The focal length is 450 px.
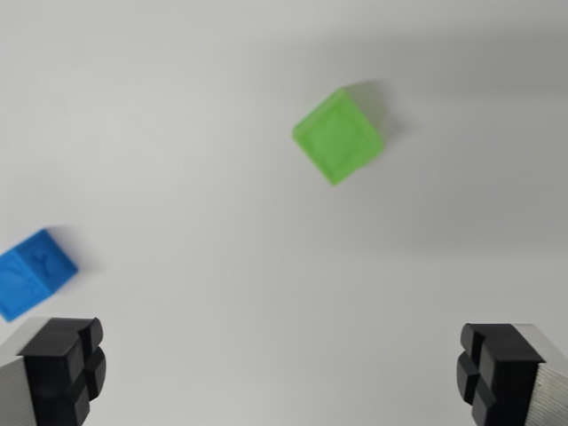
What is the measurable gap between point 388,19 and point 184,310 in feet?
1.087

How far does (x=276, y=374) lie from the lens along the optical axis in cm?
47.7

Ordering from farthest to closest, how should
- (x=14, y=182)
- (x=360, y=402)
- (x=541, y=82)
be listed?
(x=360, y=402)
(x=14, y=182)
(x=541, y=82)

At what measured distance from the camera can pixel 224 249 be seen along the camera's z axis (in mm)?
438

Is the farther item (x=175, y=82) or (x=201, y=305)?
(x=201, y=305)

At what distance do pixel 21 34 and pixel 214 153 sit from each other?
0.189m

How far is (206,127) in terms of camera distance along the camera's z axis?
405 millimetres

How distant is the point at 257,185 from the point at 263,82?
0.303 ft

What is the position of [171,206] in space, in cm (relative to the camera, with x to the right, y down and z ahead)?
(-11.3, -0.8, 42.7)

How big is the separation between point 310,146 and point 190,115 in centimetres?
11.9

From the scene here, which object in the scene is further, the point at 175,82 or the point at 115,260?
the point at 115,260

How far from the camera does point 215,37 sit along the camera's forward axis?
0.383 meters

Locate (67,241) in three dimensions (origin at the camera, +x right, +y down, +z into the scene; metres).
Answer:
(-0.217, 0.027, 0.439)

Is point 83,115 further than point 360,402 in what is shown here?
No

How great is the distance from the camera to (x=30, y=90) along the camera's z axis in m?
0.399

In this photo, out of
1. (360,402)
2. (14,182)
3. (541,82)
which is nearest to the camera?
(541,82)

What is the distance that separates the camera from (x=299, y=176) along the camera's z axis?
41.5cm

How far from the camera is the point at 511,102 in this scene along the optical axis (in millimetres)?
392

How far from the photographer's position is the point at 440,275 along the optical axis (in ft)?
1.444

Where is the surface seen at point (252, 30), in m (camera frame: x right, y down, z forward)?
(-0.033, -0.155, 0.381)

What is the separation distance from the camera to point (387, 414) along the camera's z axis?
0.488 m

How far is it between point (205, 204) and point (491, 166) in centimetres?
26.5

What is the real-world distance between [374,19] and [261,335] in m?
0.317
